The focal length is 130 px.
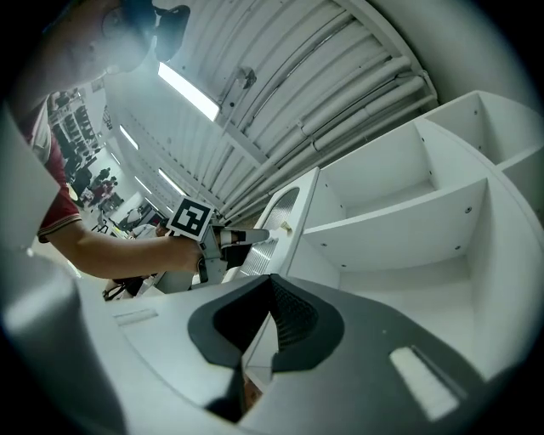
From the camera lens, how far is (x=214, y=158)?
207.3 cm

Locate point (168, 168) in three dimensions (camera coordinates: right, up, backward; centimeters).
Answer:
(-264.1, 117.7, -263.7)

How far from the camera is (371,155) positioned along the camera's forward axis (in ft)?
1.193

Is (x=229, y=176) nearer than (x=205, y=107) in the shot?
No

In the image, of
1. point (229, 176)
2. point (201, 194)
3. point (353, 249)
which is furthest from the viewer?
point (201, 194)

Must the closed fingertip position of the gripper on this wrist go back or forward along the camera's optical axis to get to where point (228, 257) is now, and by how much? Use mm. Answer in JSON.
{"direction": "forward", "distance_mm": 139}

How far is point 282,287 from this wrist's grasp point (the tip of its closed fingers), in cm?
2.7

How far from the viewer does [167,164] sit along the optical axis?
98.41 inches

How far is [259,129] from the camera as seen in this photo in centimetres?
141.9

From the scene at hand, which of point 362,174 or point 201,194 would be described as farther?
point 201,194

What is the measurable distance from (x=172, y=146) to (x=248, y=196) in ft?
7.397

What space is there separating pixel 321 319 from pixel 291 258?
0.239m

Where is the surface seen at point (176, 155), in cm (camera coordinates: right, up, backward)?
(-223.5, 137.2, -241.7)

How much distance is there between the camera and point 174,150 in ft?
7.564

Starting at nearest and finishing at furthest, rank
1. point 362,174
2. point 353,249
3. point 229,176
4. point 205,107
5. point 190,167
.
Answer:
1. point 353,249
2. point 362,174
3. point 205,107
4. point 229,176
5. point 190,167

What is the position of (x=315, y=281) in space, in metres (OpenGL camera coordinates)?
(0.113, -0.175, -0.305)

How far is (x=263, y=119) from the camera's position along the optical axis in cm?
130.3

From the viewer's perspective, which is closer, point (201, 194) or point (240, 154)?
point (240, 154)

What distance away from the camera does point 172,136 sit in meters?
1.991

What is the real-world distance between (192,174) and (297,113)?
271.3 centimetres

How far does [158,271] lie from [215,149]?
224.1 centimetres

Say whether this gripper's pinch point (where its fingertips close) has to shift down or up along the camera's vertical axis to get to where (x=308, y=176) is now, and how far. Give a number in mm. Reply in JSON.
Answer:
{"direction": "up", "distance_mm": 209}

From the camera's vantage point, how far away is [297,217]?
348 millimetres

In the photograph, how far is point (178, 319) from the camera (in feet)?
0.134

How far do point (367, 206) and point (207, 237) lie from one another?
1.943ft

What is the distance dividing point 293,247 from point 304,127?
1.008 meters

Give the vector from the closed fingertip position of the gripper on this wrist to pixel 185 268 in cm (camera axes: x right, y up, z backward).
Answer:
(-14.7, -4.3, -8.6)
